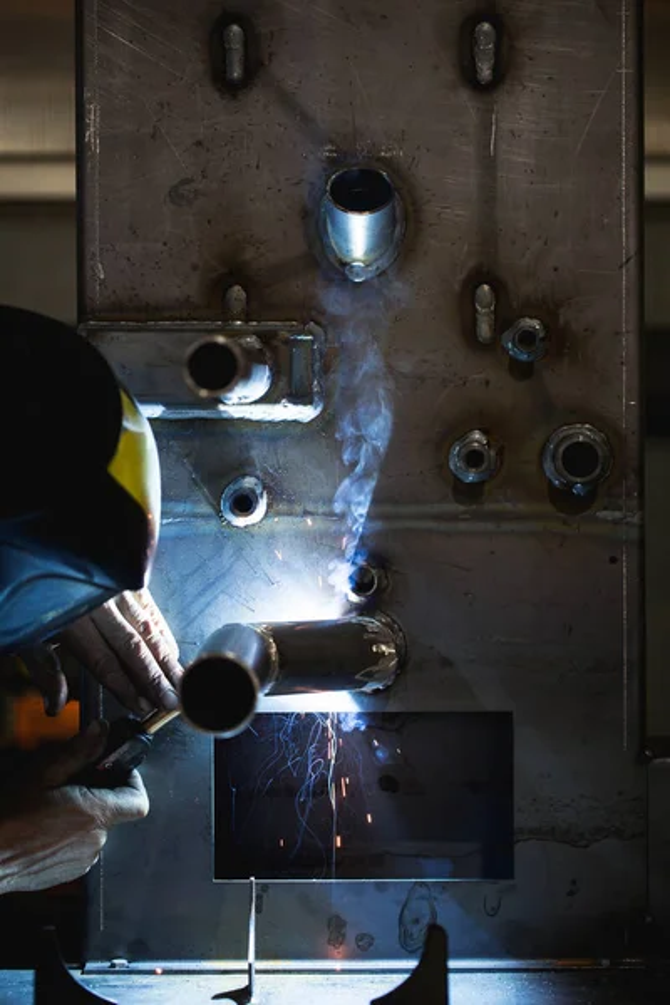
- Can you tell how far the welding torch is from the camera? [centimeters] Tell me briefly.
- The welding torch is at a depth of 117.1 centimetres.
